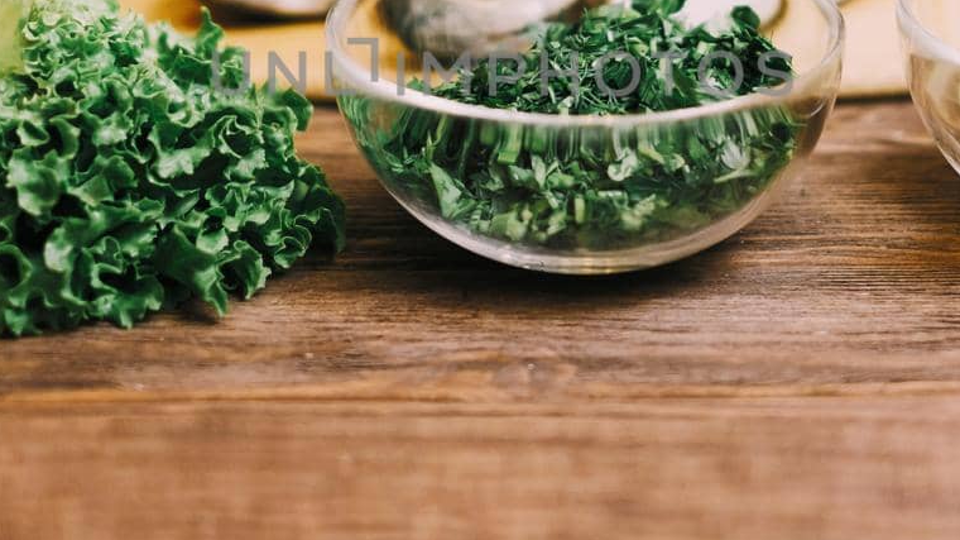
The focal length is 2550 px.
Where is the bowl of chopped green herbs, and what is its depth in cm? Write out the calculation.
Location: (584, 95)
Edge pixels: (336, 91), (834, 95)
Size in the image = sqrt((834 - 336)**2 + (95 - 91)**2) = 498 px
Real size ~ 14.3 cm
Distance = focal length * real size / size in the image = 2550 * 14.3 / 498 = 73.2 cm
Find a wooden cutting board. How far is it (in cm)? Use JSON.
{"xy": [306, 41], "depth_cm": 88.9}
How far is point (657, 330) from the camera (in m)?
0.714
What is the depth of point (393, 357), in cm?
70.2
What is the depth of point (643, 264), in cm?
72.8
